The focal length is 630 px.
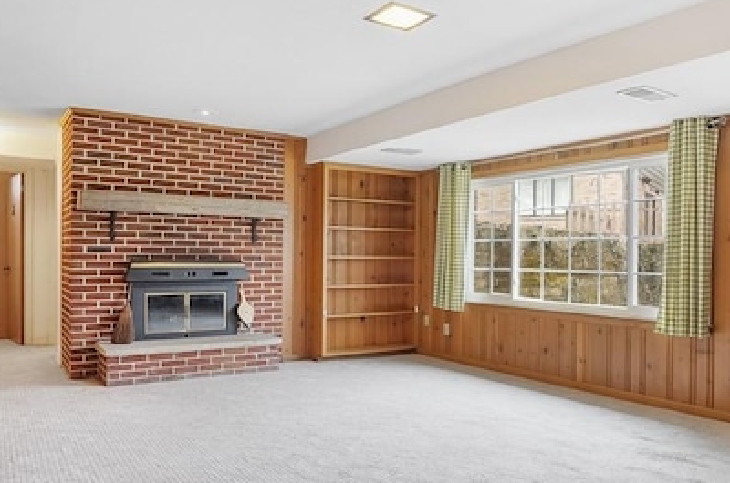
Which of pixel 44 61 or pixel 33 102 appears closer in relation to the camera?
pixel 44 61

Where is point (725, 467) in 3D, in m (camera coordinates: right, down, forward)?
(1.97, 1.24, 3.24)

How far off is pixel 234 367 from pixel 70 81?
2.81 metres

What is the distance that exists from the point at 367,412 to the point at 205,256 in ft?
8.88

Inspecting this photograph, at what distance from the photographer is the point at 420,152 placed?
6218mm

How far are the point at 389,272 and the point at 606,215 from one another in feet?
9.73

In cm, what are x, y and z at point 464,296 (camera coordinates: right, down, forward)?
(108, 59, 673)

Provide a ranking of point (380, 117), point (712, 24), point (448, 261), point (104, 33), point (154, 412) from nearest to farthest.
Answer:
point (712, 24) < point (104, 33) < point (154, 412) < point (380, 117) < point (448, 261)

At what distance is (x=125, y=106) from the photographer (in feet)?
19.4

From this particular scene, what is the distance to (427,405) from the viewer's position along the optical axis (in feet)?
15.8

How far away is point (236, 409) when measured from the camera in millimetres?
4762

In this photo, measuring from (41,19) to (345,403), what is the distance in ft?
10.4

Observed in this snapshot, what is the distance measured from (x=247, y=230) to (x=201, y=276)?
0.74m

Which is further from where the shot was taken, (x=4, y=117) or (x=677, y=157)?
(x=4, y=117)

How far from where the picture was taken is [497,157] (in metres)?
6.40

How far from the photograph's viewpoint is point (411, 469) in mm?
3349

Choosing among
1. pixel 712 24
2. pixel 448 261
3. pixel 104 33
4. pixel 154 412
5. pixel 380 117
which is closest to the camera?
pixel 712 24

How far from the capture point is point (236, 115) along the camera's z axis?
613cm

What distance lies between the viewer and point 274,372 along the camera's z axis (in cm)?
624

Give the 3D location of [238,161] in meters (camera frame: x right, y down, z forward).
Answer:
(-1.28, -0.82, 6.76)

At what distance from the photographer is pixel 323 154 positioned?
6.73 m

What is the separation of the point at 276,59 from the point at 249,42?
32 centimetres

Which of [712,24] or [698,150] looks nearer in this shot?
[712,24]
